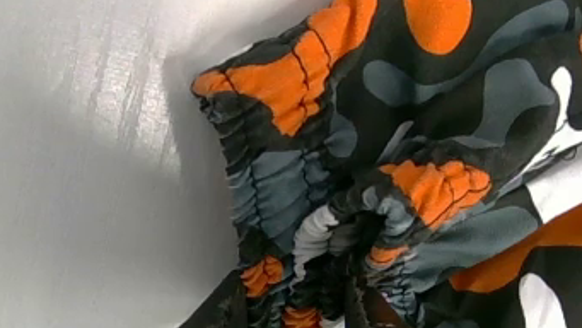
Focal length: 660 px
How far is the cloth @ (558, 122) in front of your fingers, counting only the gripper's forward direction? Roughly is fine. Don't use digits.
Three centimetres
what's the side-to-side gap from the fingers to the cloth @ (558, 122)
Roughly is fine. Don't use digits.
Right six centimetres
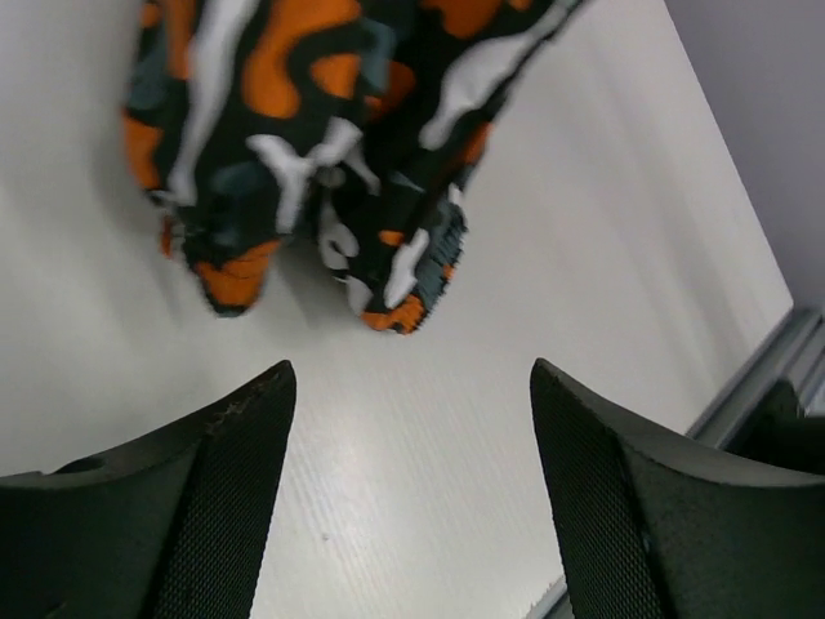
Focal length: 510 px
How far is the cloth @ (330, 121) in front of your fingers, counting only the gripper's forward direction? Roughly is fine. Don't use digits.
Five centimetres
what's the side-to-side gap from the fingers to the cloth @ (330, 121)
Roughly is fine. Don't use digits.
Left two centimetres
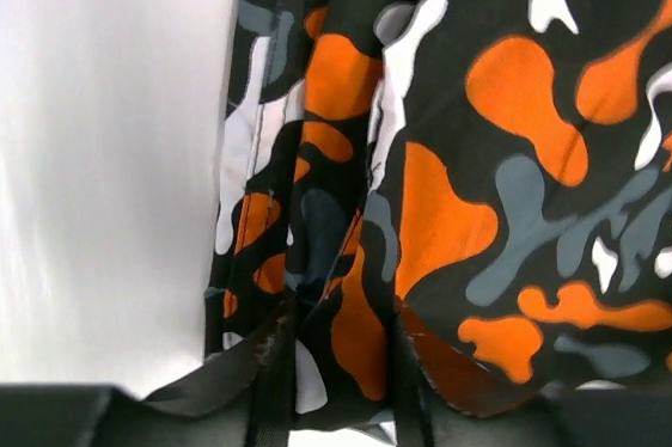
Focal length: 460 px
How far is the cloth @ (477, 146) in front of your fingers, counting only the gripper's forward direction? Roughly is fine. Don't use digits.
Four centimetres
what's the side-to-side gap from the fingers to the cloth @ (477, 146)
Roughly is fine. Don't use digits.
Right five centimetres
